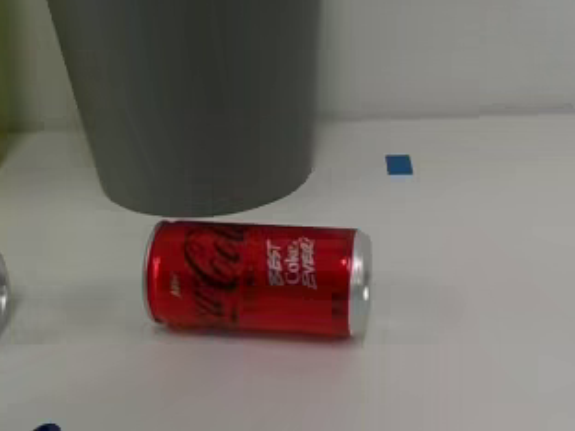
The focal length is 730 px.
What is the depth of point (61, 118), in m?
0.63
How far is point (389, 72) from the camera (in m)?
0.63
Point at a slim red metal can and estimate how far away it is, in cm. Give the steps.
Pixel: (257, 280)
Edge pixels: (144, 274), (368, 286)
Size in the image = √((368 − 144)² + (286 − 274)²) = 224 px
Real size ≈ 10.7 cm
Depth = focal length × real size / size in the image = 730 × 10.7 / 224 = 34.9 cm
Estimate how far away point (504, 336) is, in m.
0.36
